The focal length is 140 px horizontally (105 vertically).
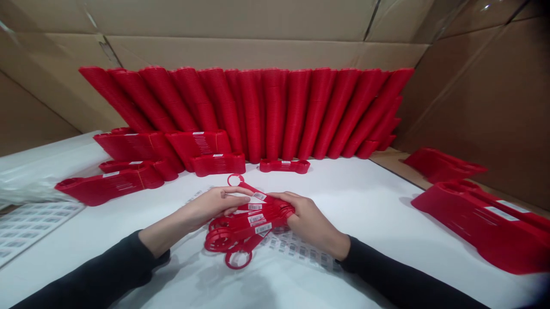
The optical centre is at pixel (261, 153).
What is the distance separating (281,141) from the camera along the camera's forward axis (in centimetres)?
44.1

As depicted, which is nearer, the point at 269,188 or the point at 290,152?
the point at 269,188

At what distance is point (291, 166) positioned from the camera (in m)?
0.41

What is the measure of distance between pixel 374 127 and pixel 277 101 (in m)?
0.33

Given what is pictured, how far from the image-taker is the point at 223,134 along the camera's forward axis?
362 mm

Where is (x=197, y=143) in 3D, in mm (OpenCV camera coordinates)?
(-173, -37, 370)

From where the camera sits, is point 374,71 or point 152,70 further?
point 374,71

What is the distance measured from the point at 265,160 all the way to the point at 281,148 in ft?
0.30

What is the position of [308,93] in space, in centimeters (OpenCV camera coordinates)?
(12.6, -21.3, 35.7)

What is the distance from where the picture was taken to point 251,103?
0.34 metres

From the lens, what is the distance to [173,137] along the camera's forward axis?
1.118ft

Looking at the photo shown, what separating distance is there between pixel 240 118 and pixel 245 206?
292 mm

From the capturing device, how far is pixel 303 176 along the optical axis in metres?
0.40

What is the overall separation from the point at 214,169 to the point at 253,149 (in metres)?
0.14

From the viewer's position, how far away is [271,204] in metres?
0.25

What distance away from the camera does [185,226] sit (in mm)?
184

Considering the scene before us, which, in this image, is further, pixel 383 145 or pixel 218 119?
pixel 383 145

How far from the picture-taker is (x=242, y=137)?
414mm

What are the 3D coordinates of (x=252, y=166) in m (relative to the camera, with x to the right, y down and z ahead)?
(-0.028, 0.057, 0.455)

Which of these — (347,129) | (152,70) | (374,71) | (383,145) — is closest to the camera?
(152,70)

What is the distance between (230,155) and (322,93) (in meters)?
0.32

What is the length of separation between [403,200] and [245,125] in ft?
1.53

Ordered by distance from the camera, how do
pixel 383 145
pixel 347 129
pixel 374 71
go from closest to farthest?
pixel 374 71, pixel 347 129, pixel 383 145
